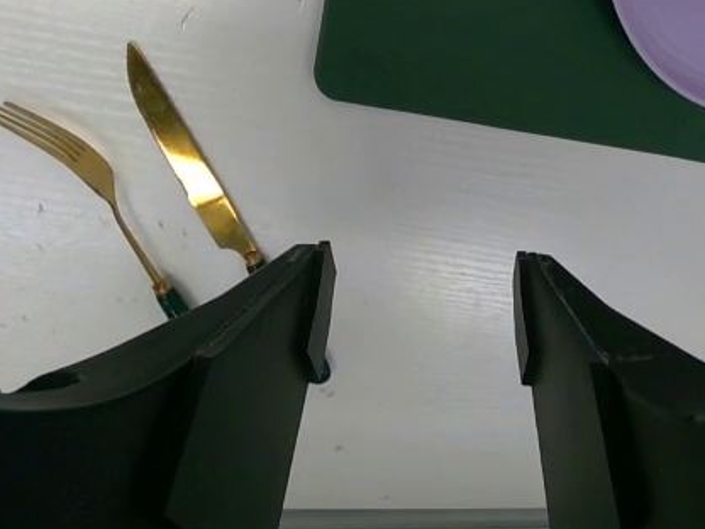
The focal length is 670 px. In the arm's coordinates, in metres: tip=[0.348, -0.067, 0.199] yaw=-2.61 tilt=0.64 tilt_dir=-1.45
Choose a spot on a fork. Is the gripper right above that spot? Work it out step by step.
Fork: at (22, 122)
Spot straight below the gripper: (325, 111)
Offset right in the image ~ -0.128 m
Offset up in the image ~ 0.002 m
Image right, in the arm's axes = (cos(yaw), sin(yaw)) = (cos(-2.61), sin(-2.61)) = (-0.862, -0.507)
Image up, in the arm's axes = (-sin(yaw), cos(yaw)) = (0.507, -0.862)
Move = offset right * image right + offset up * image up = -0.128 * (-0.862, -0.507) + 0.002 * (0.507, -0.862) = (0.111, 0.063) m
Target = tip + move = (0.348, -0.067) + (0.111, 0.063) = (0.459, -0.004) m
Length of the move = sqrt(0.111**2 + 0.063**2) = 0.128 m
Lined up (within 0.02 m)? 0.128 >= 0.02, so no
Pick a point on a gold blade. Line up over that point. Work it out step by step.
Gold blade: at (205, 195)
Spot straight below the gripper: (325, 111)
Offset right in the image ~ -0.059 m
Offset up in the image ~ -0.039 m
Image right, in the arm's axes = (cos(yaw), sin(yaw)) = (cos(-2.61), sin(-2.61)) = (-0.862, -0.507)
Image up, in the arm's axes = (-sin(yaw), cos(yaw)) = (0.507, -0.862)
Move = offset right * image right + offset up * image up = -0.059 * (-0.862, -0.507) + (-0.039) * (0.507, -0.862) = (0.031, 0.064) m
Target = tip + move = (0.348, -0.067) + (0.031, 0.064) = (0.379, -0.003) m
Length of the move = sqrt(0.031**2 + 0.064**2) = 0.071 m
Lined up to begin with (within 0.02 m)? 0.071 >= 0.02, so no
